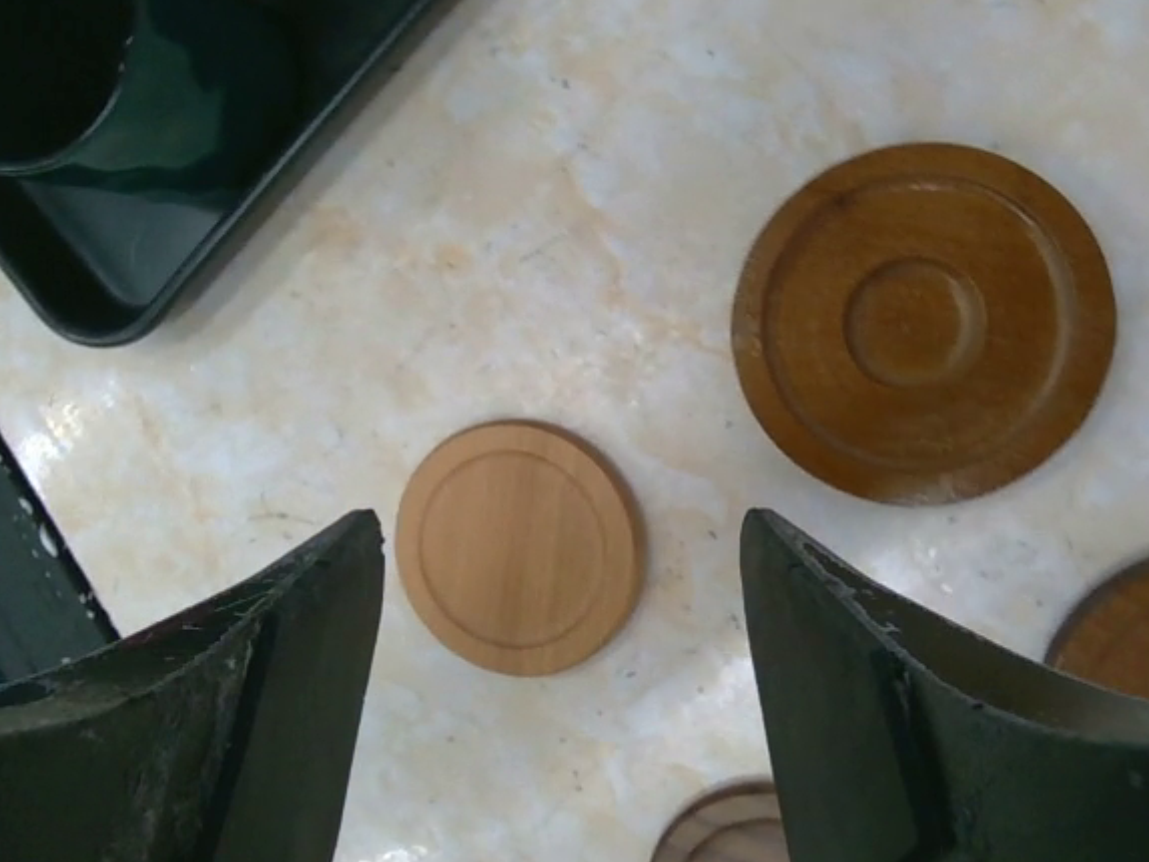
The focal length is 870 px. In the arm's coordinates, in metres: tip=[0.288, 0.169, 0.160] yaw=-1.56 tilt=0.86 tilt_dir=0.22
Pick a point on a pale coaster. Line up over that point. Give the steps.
Pale coaster: at (522, 548)
Where the gripper would land: (672, 458)
Error right in the image ≈ -0.051 m
Error up in the image ≈ -0.032 m
Image right, in the arm's axes = (cos(yaw), sin(yaw)) = (cos(-1.56), sin(-1.56)) = (0.011, -1.000)
Image up, in the arm's axes = (-sin(yaw), cos(yaw)) = (1.000, 0.011)
Move = error right × image right + error up × image up = -0.051 × (0.011, -1.000) + (-0.032) × (1.000, 0.011) = (-0.033, 0.051) m
Target = tip + move = (0.288, 0.169) + (-0.033, 0.051) = (0.255, 0.220) m
Length of the move = √((-0.033)² + 0.051²) = 0.061 m
Already lined up (within 0.02 m)? 0.061 ≥ 0.02, so no
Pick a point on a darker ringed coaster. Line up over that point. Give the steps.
Darker ringed coaster: at (923, 321)
Where the gripper would land: (672, 458)
Error right in the image ≈ 0.077 m
Error up in the image ≈ 0.045 m
Image right, in the arm's axes = (cos(yaw), sin(yaw)) = (cos(-1.56), sin(-1.56)) = (0.011, -1.000)
Image up, in the arm's axes = (-sin(yaw), cos(yaw)) = (1.000, 0.011)
Move = error right × image right + error up × image up = 0.077 × (0.011, -1.000) + 0.045 × (1.000, 0.011) = (0.046, -0.077) m
Target = tip + move = (0.288, 0.169) + (0.046, -0.077) = (0.334, 0.092) m
Length of the move = √(0.046² + (-0.077)²) = 0.090 m
Already lined up (within 0.02 m)? 0.090 ≥ 0.02, so no
